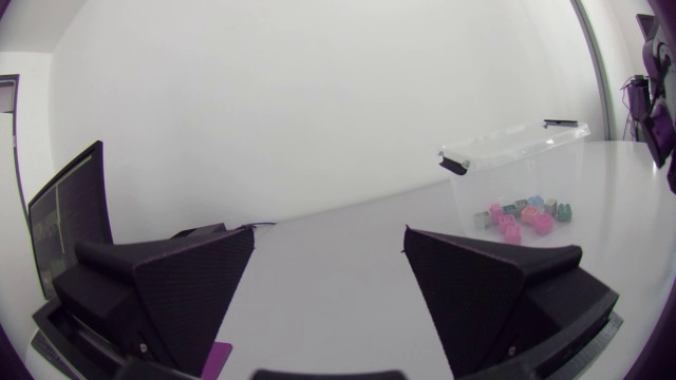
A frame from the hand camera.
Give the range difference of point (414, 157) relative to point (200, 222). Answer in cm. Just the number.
-11.9
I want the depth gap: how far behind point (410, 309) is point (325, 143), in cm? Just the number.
50.1
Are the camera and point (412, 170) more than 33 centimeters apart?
yep
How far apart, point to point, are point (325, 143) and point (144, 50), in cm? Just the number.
98.1
